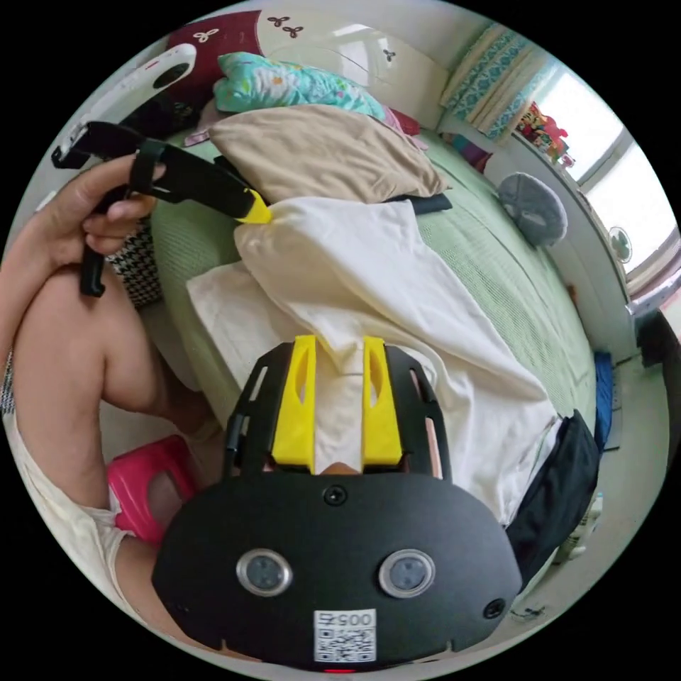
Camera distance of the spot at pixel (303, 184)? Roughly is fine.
20 centimeters

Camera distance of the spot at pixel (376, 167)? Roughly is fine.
24 centimeters

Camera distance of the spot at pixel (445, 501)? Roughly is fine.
4 centimeters

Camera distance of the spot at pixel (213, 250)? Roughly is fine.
23 centimeters

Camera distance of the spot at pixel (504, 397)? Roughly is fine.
26 centimeters

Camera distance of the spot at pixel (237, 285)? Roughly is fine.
22 centimeters

